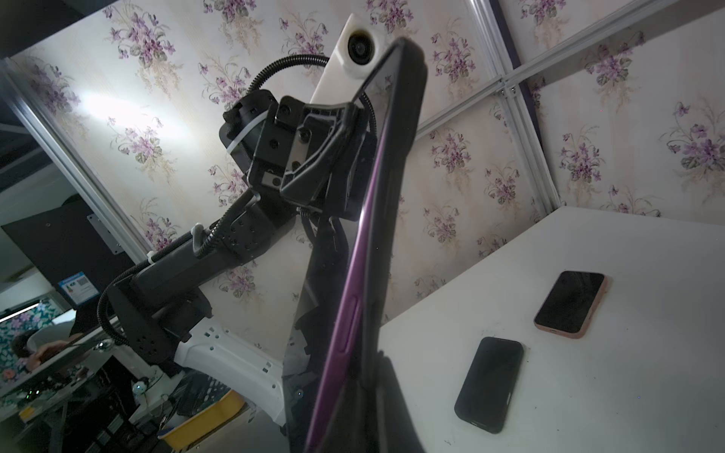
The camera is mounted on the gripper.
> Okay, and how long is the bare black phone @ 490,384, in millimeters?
I'd guess 147 mm.
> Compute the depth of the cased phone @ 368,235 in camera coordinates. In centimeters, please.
Around 8.2 cm.
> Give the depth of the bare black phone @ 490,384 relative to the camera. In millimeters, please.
413 mm from the camera.
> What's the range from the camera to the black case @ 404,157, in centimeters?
I'd estimate 8.6 cm.
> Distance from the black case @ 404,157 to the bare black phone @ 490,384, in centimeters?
It comes to 46.1 cm.
